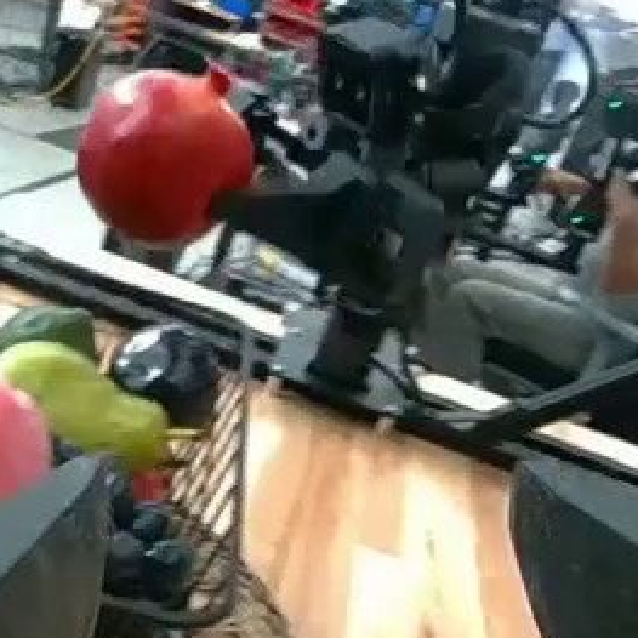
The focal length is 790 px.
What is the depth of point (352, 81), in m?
0.44
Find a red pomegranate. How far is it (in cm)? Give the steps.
Position in the image: (166, 149)
Edge pixels: (78, 160), (252, 154)
Size in the image = √((252 - 78)² + (160 - 154)²) = 174 px
Physical size ≈ 7.7 cm
Depth = focal length × physical size / size in the image = 790 × 7.7 / 174 = 35.0 cm
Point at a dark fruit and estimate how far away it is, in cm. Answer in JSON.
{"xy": [129, 564], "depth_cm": 27.6}
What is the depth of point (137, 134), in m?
0.32
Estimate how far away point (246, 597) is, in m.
0.44
